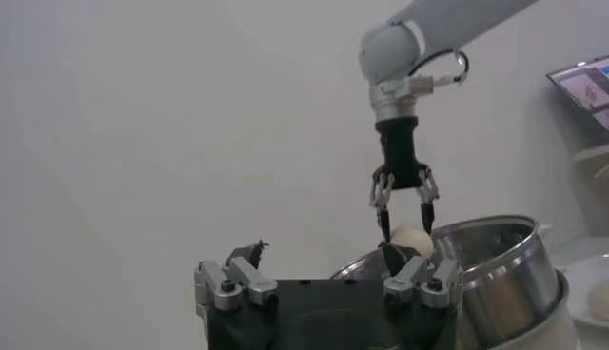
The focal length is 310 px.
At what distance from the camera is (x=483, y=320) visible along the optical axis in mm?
289

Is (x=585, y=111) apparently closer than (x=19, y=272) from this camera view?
No

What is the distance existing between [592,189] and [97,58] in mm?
1359

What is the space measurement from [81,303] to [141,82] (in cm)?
48.6

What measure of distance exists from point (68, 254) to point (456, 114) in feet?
3.262

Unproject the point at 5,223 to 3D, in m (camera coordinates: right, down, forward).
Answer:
(-0.604, 0.094, 0.623)

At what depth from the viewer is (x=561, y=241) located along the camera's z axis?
866 mm

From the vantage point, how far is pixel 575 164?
3.012 ft

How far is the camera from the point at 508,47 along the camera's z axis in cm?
92.8

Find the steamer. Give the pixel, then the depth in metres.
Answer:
(495, 277), 0.297 metres

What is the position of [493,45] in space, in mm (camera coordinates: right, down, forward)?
(555, -388, 918)

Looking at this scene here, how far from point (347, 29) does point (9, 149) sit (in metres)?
0.809

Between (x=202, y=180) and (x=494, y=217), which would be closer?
(x=494, y=217)

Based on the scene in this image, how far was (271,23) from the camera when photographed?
774mm

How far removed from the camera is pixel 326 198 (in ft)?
2.472

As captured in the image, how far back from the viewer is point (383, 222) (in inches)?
18.53

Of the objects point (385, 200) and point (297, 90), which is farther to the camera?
point (297, 90)

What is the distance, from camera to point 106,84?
0.685 m
